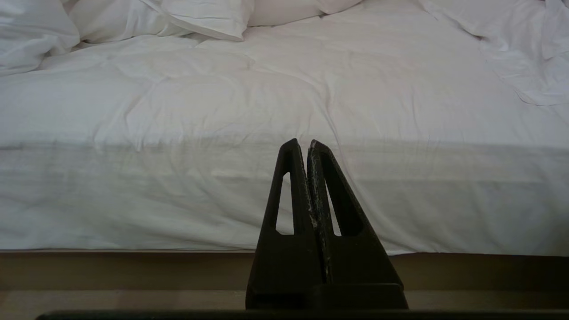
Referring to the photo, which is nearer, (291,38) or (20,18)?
(20,18)

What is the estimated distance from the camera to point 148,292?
0.783 m

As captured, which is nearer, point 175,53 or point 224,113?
point 224,113

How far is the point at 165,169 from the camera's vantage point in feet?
1.409

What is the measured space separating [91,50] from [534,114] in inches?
32.43

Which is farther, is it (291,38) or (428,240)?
(291,38)

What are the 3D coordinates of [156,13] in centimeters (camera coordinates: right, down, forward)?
(-29.8, -34.4, 66.1)

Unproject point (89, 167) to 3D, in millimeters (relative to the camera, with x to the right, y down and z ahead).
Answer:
(-298, 10, 435)

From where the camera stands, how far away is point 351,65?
1.758ft

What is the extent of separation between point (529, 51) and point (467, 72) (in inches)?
4.82

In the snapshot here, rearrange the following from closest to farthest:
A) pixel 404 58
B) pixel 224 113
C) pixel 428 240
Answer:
pixel 224 113, pixel 428 240, pixel 404 58

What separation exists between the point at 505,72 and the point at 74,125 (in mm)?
717

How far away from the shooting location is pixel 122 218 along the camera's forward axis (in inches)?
18.63

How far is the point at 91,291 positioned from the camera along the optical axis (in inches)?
30.92

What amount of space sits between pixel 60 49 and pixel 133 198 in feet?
1.163

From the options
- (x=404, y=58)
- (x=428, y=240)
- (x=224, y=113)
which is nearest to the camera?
(x=224, y=113)

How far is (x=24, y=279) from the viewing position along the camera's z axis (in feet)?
2.489

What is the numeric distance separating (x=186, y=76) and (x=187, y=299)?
0.590 m

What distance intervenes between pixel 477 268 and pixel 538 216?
0.288 meters

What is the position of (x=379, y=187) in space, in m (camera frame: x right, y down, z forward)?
(0.141, 0.039, 0.428)

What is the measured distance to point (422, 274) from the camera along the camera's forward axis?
69.8 cm

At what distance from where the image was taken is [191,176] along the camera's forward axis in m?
0.432

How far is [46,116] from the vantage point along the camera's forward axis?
43.2 cm
